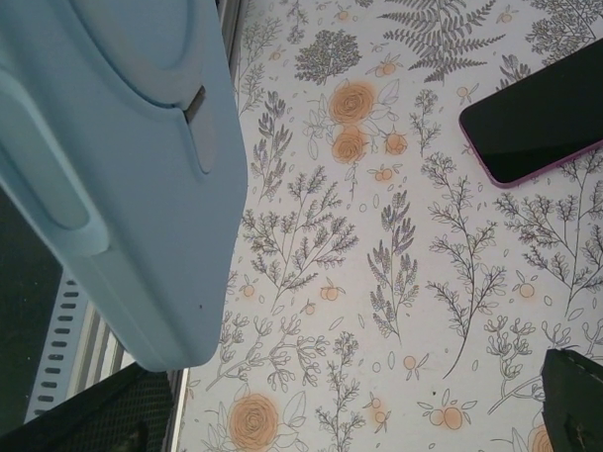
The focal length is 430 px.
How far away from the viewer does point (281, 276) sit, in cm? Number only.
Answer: 33.4
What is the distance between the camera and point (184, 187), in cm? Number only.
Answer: 8.4
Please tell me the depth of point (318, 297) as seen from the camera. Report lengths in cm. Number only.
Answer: 31.6
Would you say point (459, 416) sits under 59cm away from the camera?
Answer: yes
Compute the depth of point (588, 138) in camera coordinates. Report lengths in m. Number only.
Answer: 0.261
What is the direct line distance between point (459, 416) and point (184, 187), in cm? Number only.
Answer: 24.3
